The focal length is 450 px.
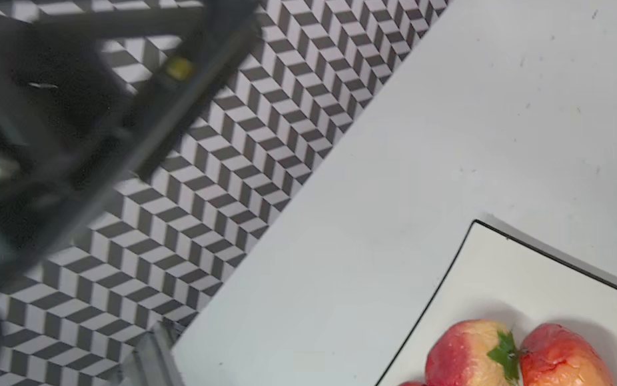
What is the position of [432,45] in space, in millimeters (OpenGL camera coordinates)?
(175, 191, -588)

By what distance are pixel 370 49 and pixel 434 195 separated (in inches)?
13.03

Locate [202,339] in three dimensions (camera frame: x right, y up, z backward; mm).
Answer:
(-116, -158, -562)

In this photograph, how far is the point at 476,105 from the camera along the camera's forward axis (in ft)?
1.554

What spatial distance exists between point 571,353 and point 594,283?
66mm

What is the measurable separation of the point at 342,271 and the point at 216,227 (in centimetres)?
23.7

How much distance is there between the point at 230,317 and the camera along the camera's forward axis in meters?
0.552

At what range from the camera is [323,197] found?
560 millimetres

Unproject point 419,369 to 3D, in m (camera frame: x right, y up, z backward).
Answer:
(0.094, -0.135, -0.367)

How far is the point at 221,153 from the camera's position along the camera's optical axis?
2.042 ft

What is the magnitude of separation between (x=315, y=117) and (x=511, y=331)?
0.431 meters

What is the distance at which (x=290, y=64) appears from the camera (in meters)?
0.642

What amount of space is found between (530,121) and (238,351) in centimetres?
38.2

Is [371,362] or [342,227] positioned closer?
[371,362]

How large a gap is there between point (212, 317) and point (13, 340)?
0.216m

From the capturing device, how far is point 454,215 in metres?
0.420

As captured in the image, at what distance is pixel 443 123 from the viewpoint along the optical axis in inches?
19.35

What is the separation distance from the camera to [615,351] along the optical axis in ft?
0.923

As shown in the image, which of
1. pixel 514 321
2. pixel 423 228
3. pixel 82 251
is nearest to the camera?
pixel 514 321

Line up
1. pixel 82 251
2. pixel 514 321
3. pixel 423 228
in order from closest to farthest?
pixel 514 321 < pixel 423 228 < pixel 82 251

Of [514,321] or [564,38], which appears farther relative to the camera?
[564,38]

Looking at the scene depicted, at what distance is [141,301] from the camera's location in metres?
0.635
